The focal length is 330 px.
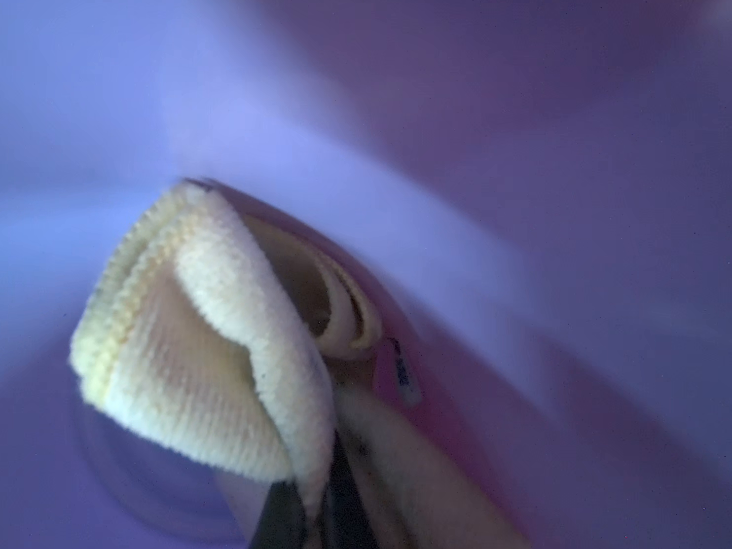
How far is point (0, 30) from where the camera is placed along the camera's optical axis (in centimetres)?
3.6

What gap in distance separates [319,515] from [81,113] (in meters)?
0.085

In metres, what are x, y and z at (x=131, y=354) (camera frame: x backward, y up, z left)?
(-0.059, -0.015, 0.046)

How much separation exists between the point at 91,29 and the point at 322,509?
0.303 feet

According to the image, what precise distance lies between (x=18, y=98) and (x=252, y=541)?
7.9 cm

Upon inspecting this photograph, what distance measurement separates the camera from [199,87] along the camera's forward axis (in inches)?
1.95

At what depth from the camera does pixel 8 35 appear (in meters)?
0.037

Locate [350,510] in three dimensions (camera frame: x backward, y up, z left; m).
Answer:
(-0.068, -0.044, 0.004)

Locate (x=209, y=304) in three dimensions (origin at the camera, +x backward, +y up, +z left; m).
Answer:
(-0.068, -0.006, 0.034)

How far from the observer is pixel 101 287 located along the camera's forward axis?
0.192ft

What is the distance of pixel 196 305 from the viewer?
68mm

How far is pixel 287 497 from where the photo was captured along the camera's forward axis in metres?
0.070

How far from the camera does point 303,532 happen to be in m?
0.069

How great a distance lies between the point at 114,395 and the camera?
57 mm

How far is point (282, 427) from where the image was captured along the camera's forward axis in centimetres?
7.3

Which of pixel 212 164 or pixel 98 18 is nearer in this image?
pixel 98 18
